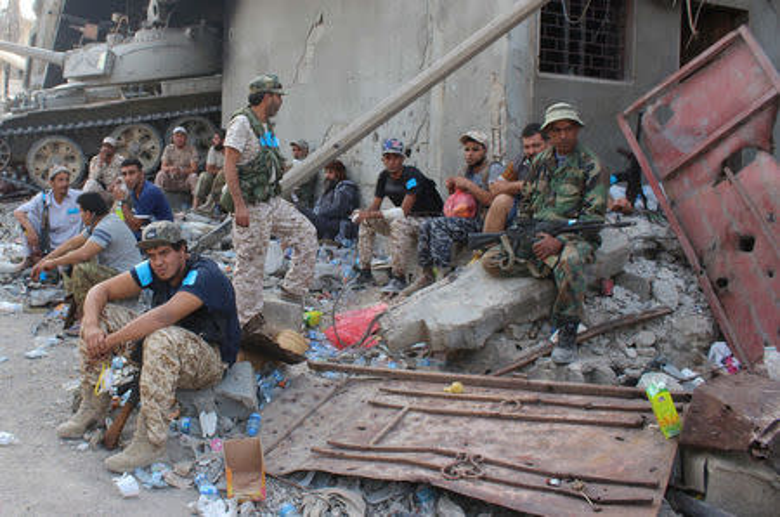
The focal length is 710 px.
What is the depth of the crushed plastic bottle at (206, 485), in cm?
332.0
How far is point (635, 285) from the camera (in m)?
5.51
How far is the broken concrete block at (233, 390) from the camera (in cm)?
405.5
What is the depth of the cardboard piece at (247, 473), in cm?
335.9
